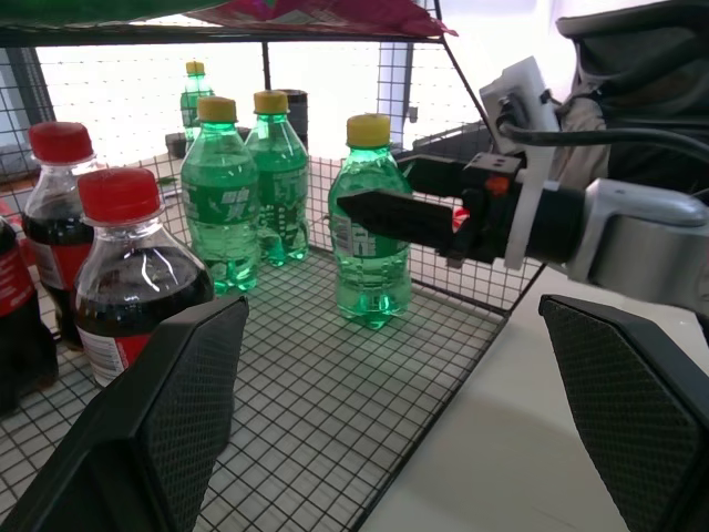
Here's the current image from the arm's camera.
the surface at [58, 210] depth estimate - 248 mm
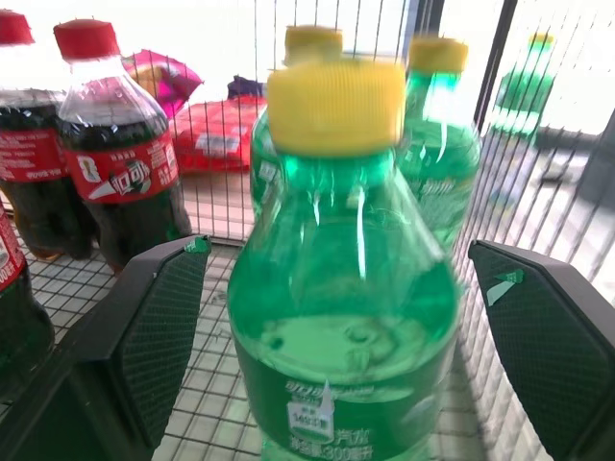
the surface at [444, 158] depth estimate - 187 mm
